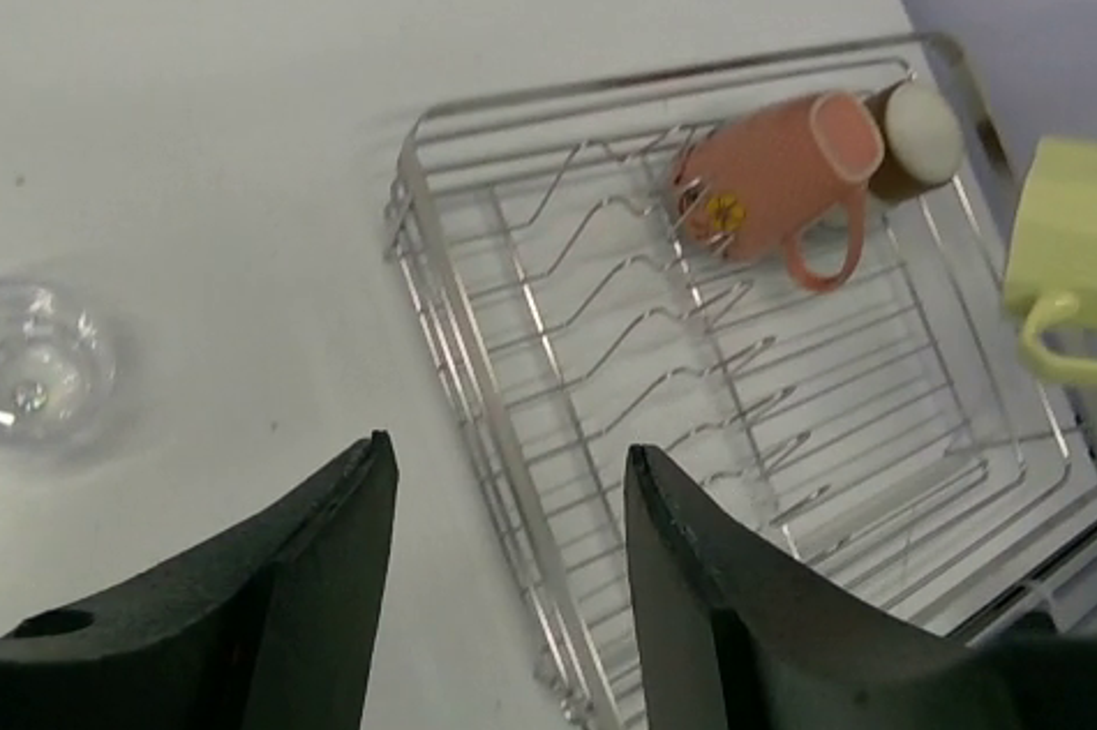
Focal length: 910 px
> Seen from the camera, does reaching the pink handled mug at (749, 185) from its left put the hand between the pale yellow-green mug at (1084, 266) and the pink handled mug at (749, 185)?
no
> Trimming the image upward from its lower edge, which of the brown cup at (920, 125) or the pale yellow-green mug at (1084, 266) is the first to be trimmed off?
the pale yellow-green mug
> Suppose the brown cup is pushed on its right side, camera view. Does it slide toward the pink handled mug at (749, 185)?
yes
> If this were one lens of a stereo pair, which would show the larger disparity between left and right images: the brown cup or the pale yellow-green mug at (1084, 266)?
the pale yellow-green mug
